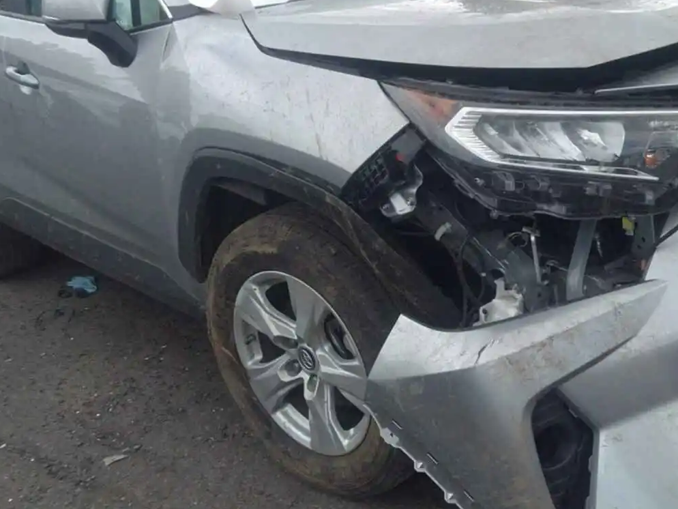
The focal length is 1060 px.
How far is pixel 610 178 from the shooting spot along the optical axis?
210cm

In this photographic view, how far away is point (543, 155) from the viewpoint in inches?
85.1

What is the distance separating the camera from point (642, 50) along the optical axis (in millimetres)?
2142

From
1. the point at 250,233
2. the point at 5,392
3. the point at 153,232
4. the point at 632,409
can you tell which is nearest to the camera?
the point at 632,409

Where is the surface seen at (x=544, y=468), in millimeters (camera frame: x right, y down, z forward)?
(422, 437, 2187)

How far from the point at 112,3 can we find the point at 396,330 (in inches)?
65.2

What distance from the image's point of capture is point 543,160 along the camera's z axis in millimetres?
2151

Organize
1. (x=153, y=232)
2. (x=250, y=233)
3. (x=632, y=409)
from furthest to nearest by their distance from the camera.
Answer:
1. (x=153, y=232)
2. (x=250, y=233)
3. (x=632, y=409)

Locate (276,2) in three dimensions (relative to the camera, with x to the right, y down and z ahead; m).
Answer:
(-0.18, -0.73, 3.04)

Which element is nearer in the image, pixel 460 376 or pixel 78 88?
pixel 460 376

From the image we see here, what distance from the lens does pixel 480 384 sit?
2.18 meters

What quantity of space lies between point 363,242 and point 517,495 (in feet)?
2.22

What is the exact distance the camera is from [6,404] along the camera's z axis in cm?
417

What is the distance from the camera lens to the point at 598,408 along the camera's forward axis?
2.12m

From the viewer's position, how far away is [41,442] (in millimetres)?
3837

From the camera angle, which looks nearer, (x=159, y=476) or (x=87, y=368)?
(x=159, y=476)

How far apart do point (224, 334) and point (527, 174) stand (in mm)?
1338

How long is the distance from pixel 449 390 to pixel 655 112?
0.72 meters

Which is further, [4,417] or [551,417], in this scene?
[4,417]

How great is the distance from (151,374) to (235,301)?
46.5 inches

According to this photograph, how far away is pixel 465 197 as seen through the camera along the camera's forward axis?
235 centimetres

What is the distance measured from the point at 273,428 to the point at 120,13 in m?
1.38

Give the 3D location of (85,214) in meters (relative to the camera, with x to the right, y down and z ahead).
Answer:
(-0.91, -0.15, 3.90)
